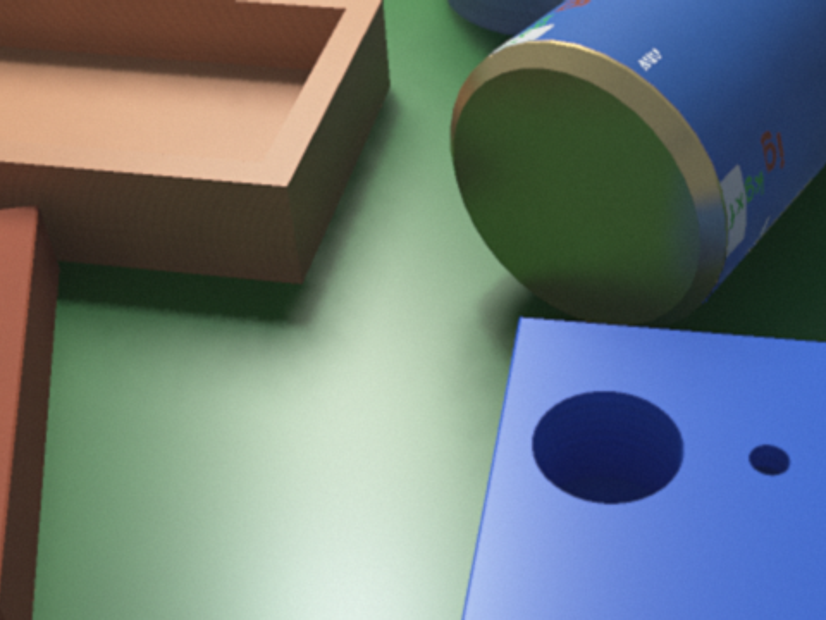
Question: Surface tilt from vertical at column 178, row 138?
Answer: Around 90°.

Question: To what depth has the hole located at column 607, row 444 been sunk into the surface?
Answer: Around 2.5 centimeters.

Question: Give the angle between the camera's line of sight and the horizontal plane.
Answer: Around 41°.

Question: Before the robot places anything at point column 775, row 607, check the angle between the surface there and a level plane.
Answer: Around 0°.

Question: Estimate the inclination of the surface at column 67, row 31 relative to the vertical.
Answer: Around 0°.

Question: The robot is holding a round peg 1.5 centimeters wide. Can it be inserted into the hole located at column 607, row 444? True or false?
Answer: True.

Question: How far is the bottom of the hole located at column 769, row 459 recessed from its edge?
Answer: Around 0.6 centimeters.

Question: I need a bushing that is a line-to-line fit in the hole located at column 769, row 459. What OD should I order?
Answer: Around 0.7 centimeters.

